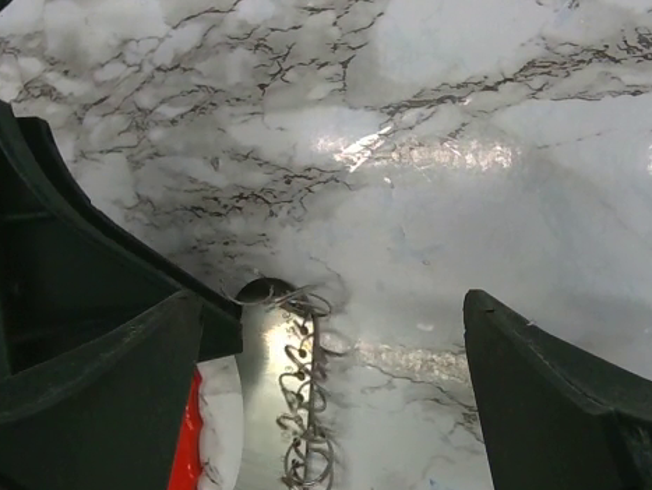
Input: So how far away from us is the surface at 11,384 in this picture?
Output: 3.5 in
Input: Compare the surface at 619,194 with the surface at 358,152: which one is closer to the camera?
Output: The surface at 619,194
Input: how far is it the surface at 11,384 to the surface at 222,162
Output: 7.1 in
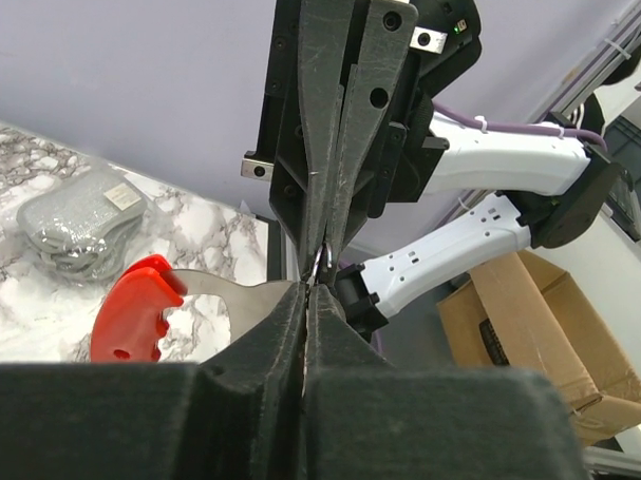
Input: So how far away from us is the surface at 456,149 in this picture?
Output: 13.1 in
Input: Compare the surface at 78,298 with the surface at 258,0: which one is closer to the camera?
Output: The surface at 78,298
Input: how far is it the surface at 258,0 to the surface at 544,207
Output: 17.5 in
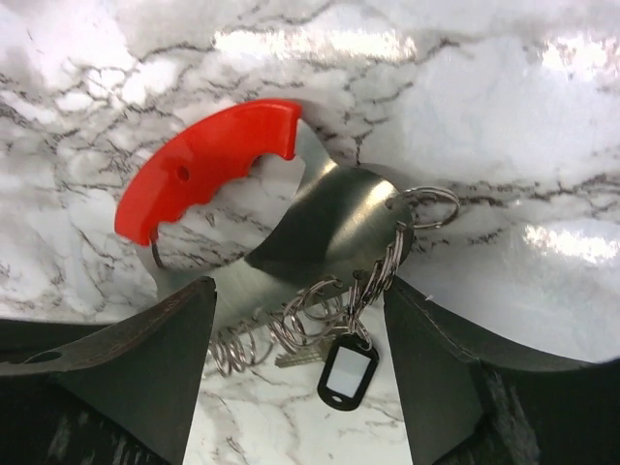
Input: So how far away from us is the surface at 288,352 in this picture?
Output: 7.3 in
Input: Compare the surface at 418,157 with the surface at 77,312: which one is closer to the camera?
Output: The surface at 418,157
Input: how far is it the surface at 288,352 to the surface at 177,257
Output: 2.9 in
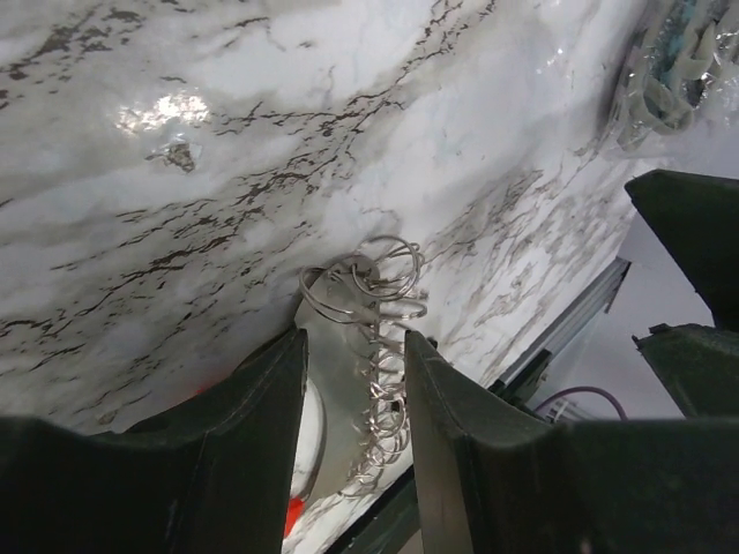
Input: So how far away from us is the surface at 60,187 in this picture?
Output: 3.3 in
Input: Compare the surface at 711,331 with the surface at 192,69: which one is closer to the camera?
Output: The surface at 192,69
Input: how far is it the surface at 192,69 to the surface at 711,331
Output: 5.3 in
